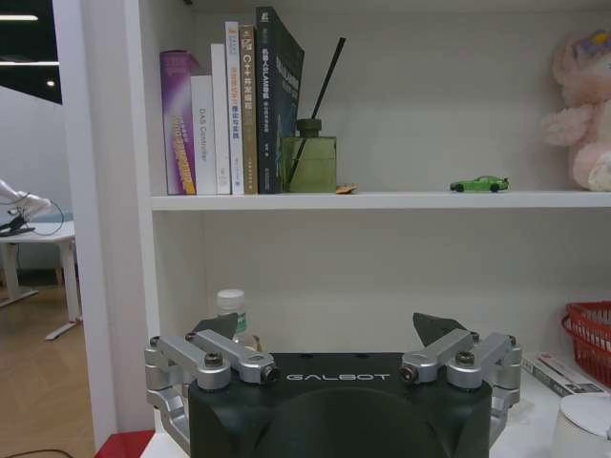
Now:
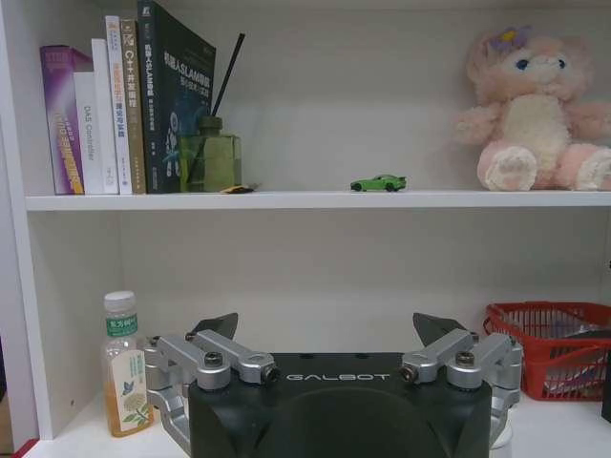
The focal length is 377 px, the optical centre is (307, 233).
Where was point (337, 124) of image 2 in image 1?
[420, 126]
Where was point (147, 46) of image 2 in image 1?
[264, 50]
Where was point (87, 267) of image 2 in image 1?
[185, 266]
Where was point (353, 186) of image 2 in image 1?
[454, 187]
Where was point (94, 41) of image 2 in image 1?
[213, 46]
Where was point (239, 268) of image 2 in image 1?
[320, 267]
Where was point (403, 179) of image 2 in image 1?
[506, 180]
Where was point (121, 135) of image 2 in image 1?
[236, 136]
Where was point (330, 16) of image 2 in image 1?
[417, 20]
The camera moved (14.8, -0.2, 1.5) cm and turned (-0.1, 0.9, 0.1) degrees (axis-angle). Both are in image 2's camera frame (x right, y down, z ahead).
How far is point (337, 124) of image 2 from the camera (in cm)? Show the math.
Same point in image 1: (420, 126)
Lens distortion: small
Corrected for the turn = (420, 126) rotated by (0.1, -0.9, -0.1) degrees = (413, 126)
Shift in x = 413 - 337 = 76 px
Pixels from centre = 413 - 307 = 106 px
Depth = (focal length · move right - pixels from centre · move ahead) / shift = (377 · 14.8 - 106 · 1.5) / 76 = (5579.6 - 159) / 76 = 5420.6 / 76 = 71.3 cm
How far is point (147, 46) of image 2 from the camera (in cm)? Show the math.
Same point in image 1: (264, 50)
Lens distortion: small
Corrected for the turn = (264, 50) rotated by (0.1, -0.9, -0.1) degrees = (258, 49)
Shift in x = 258 - 147 = 111 px
Pixels from centre = 258 - 307 = -49 px
Depth = (focal length · move right - pixels from centre · move ahead) / shift = (377 · 14.8 - (-49) · 1.5) / 111 = (5579.6 - (-73.5)) / 111 = 5653.1 / 111 = 50.9 cm
